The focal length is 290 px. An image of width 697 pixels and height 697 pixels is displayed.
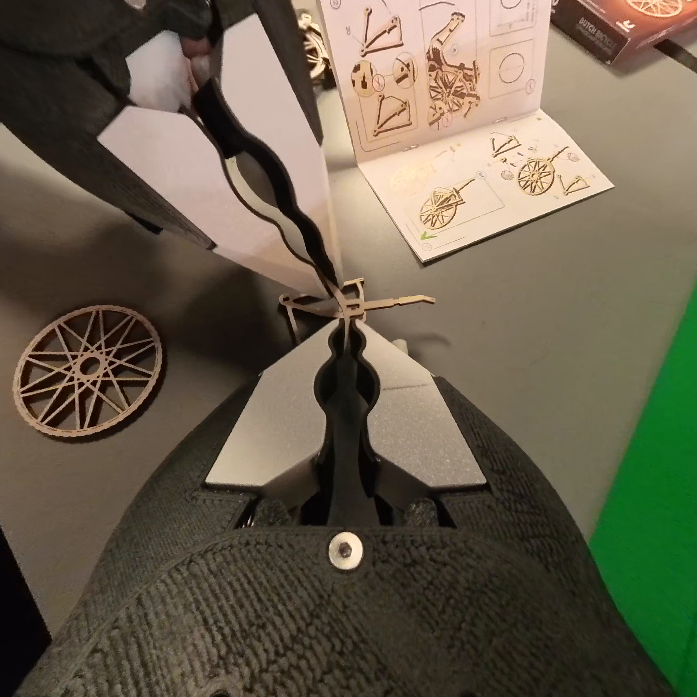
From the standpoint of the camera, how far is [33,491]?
0.417 ft

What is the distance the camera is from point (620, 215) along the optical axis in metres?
0.202

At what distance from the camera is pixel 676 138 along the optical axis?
0.232 m

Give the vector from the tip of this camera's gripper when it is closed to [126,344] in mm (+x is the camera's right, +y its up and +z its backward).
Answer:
(-112, -11, 6)

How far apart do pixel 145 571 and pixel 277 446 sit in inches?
1.25

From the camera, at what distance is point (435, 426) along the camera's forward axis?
7.9cm

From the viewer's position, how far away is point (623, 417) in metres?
0.155

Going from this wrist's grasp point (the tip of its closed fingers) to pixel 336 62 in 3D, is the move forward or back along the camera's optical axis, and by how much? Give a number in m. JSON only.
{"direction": "forward", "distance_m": 0.023}

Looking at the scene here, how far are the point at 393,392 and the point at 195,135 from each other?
0.103 m

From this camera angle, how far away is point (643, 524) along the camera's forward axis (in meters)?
0.116

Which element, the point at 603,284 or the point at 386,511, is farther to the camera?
the point at 603,284

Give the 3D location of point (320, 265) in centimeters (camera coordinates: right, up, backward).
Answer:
(-1.4, 4.1, -14.6)

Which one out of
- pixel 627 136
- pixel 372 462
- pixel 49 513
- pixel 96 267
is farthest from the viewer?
pixel 627 136

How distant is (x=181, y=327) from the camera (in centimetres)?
15.6

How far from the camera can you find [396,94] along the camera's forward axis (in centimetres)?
19.2

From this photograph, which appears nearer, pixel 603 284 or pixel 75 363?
pixel 75 363

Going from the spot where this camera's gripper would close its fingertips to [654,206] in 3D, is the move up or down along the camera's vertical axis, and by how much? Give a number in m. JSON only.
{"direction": "up", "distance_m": 0.087}

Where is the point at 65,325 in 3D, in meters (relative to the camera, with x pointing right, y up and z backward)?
(-0.144, 0.012, -0.149)

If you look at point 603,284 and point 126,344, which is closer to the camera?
point 126,344

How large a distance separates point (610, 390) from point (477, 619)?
0.562ft

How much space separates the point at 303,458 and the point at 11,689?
183 mm

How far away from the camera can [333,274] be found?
0.147 m

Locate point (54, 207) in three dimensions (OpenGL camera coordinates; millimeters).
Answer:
(-176, 85, -175)

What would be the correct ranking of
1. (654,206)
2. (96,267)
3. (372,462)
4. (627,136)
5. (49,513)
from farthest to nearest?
(627,136) → (654,206) → (96,267) → (49,513) → (372,462)

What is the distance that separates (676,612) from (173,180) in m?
0.208

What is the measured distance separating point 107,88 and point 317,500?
0.162 m

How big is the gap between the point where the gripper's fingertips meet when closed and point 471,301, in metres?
0.077
